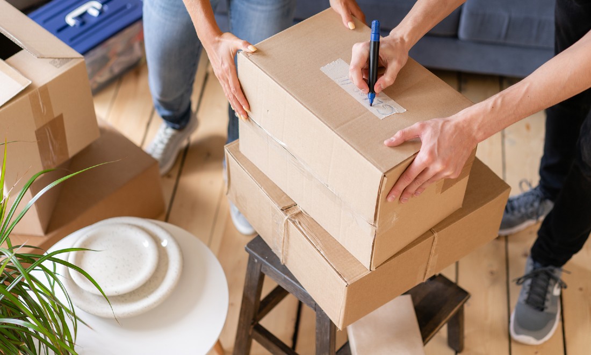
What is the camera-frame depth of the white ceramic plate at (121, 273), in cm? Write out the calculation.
Opposite edges: (56, 268), (182, 268)
Physical size parallel to the image plane ≈ 24.6 cm
Size in pixels = 182 - 56 = 126 px
Focal length ≈ 600 px
Depth = focal length · physical size / size in pixels = 600 · 24.6 / 126 = 117.1 cm
